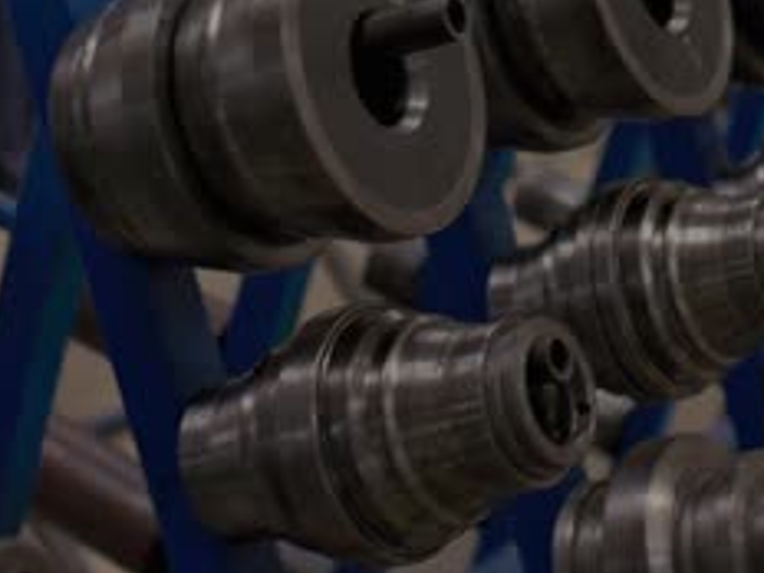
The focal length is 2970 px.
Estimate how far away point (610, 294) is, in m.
1.383
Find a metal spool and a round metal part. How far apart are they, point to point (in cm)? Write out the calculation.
Metal spool: pixel (274, 100), depth ≈ 112.6 cm
Round metal part: pixel (386, 433), depth ≈ 118.1 cm
Difference across the image ≈ 13.8 cm
Depth difference = 118.1 − 112.6 = 5.5 cm
Distance = √(difference across the image² + depth difference²) = √(13.8² + 5.5²) = 14.9 cm
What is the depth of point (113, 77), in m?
1.154
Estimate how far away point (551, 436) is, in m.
1.212
